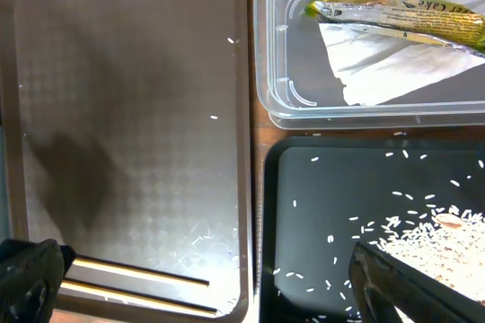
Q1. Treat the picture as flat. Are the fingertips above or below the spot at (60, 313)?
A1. Above

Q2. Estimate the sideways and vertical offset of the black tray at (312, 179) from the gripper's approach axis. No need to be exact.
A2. 4 inches to the right; 2 inches down

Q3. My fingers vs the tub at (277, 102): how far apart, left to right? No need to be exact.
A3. 3 inches to the right

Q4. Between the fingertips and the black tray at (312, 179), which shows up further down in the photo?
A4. The fingertips

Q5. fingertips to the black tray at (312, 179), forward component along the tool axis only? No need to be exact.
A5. About 6 inches

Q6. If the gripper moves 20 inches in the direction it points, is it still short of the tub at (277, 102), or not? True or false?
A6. False

